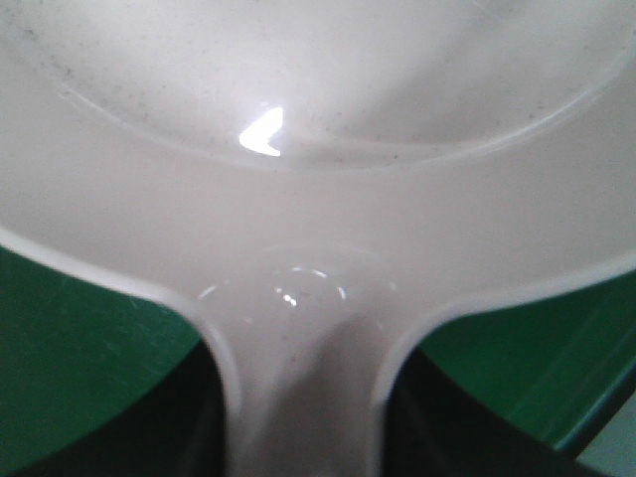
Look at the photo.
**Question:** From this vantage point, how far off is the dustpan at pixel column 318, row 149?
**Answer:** It's about 13.1 cm away.

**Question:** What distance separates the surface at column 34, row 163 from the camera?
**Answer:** The surface at column 34, row 163 sits about 10.8 cm away.

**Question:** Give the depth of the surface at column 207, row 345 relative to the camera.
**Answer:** 9.5 cm or so.

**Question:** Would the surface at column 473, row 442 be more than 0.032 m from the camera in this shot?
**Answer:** yes

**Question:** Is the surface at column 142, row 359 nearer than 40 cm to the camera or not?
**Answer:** yes

